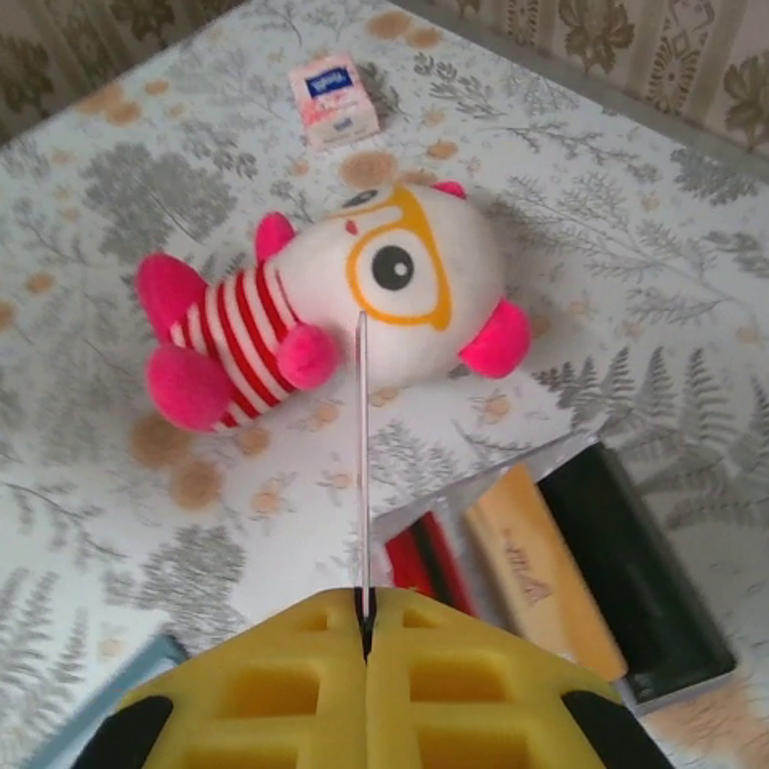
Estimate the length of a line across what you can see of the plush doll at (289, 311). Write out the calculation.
Actual size ≈ 18.9 cm
Endpoints: (158, 337), (504, 270)
Size in pixels = sqrt((504 - 158)^2 + (337 - 270)^2) = 352 px
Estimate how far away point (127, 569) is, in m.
0.328
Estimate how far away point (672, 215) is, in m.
0.386
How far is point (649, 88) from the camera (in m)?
0.446
